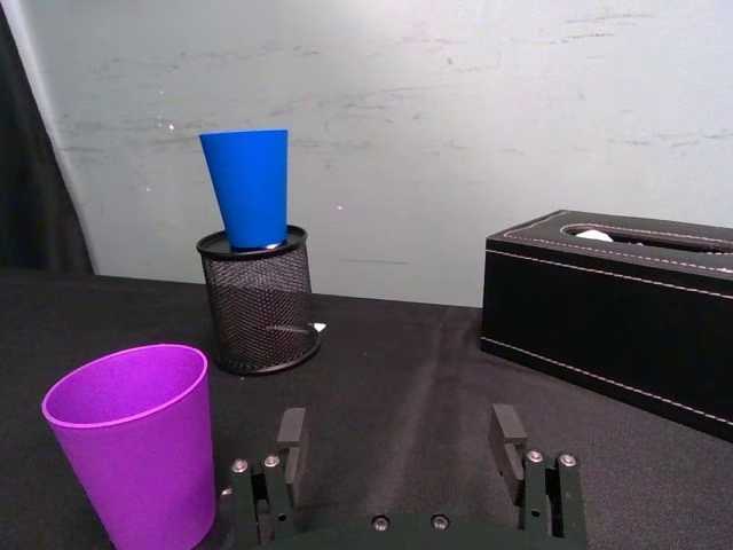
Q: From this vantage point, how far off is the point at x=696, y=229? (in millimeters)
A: 334 mm
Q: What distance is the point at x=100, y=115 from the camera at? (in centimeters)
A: 87.1 cm
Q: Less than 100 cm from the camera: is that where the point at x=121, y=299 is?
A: Yep
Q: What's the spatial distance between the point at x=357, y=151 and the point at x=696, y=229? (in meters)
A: 0.490 m
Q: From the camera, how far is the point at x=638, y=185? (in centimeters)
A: 59.8 cm
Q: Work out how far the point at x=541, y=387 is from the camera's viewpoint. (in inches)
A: 12.5 in
